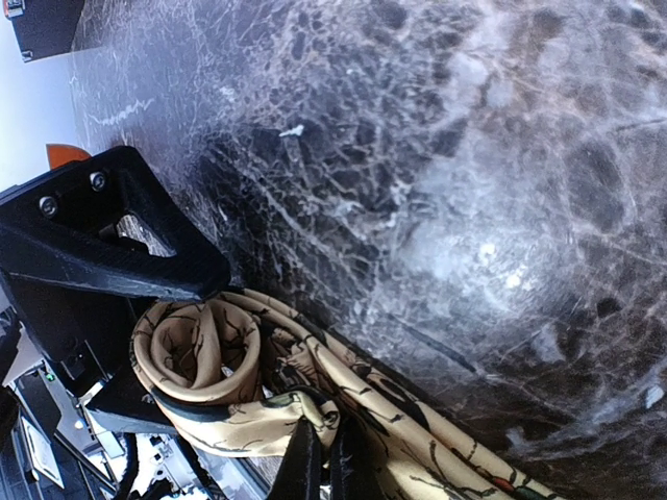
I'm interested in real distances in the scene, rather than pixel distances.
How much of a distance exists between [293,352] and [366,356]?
0.02m

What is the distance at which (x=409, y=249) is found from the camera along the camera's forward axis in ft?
0.20

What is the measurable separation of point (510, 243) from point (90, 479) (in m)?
5.46

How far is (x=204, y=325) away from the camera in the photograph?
98 millimetres

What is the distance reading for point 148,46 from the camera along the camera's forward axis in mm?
125

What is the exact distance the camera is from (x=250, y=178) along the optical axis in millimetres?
94

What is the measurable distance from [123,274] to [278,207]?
1.78 inches

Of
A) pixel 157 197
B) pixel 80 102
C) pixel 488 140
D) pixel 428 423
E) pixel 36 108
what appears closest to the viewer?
pixel 488 140

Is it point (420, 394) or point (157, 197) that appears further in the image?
point (157, 197)

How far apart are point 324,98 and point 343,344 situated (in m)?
0.06

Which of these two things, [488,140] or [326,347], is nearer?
[488,140]

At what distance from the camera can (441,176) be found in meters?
0.05

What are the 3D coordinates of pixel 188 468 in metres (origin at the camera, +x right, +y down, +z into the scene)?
(-0.401, 0.644, 0.870)

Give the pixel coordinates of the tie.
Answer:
(313,411)

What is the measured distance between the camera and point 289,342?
91mm

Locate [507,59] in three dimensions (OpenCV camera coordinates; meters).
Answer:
(0.023, -0.024, 0.037)

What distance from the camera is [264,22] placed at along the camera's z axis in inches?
2.68

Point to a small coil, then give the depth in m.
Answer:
(198, 349), 0.096 m

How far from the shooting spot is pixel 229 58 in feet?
0.27
